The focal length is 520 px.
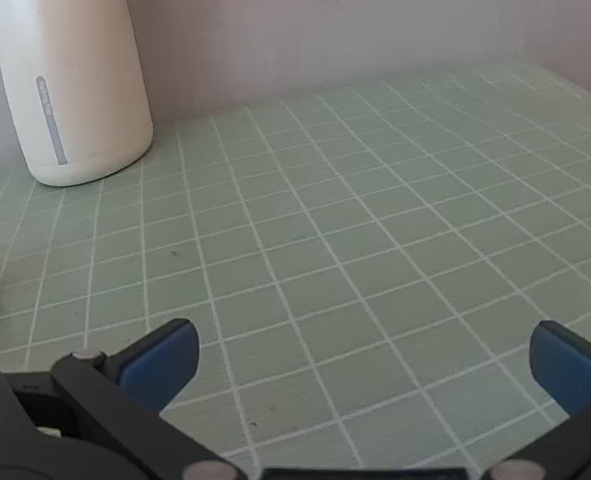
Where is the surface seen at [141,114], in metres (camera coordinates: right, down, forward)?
(-0.142, -0.111, 0.451)

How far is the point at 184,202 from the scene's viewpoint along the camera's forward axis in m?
0.38

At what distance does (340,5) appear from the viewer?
0.53 m

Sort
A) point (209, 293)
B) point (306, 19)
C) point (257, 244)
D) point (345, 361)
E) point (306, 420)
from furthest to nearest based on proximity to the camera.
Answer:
point (306, 19) > point (257, 244) > point (209, 293) > point (345, 361) > point (306, 420)

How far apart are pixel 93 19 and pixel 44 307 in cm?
23.5

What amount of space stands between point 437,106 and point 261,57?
0.20 meters

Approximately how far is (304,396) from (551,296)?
13.2 centimetres

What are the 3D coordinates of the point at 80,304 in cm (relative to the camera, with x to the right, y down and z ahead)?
(-13.0, 4.0, 29.3)

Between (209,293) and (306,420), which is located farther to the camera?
(209,293)

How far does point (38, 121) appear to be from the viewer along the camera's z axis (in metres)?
0.40

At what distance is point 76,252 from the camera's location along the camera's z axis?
0.34 metres

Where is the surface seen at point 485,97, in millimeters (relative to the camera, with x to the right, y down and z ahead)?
(191, -144, 489)

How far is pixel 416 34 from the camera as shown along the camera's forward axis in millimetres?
567

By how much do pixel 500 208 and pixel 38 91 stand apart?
1.205ft

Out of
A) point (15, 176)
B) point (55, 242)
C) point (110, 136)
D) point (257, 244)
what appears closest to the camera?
point (257, 244)

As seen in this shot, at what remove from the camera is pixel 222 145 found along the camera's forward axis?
0.46 meters

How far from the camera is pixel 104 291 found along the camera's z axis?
302 millimetres

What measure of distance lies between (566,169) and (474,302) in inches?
6.65

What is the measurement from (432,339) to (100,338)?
0.17 m

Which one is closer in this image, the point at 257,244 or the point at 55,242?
the point at 257,244

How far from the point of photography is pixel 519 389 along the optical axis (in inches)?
7.75

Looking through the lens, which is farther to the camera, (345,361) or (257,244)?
(257,244)

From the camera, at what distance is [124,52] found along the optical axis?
413 millimetres
